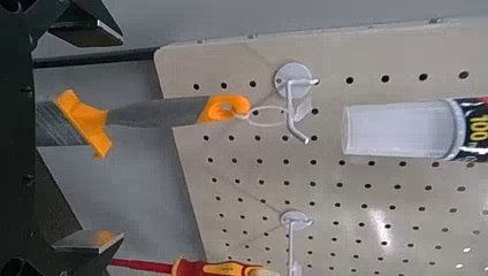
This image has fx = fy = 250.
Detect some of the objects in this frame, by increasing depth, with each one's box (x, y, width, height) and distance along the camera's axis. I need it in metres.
- spray can: [342, 97, 146, 65], 0.125 m
- orange and gray handle tool: [36, 90, 214, 68], 0.194 m
- white metal hook: [274, 62, 45, 82], 0.220 m
- beige pegboard: [155, 20, 333, 256], 0.284 m
- white metal hook: [280, 210, 34, 66], 0.304 m

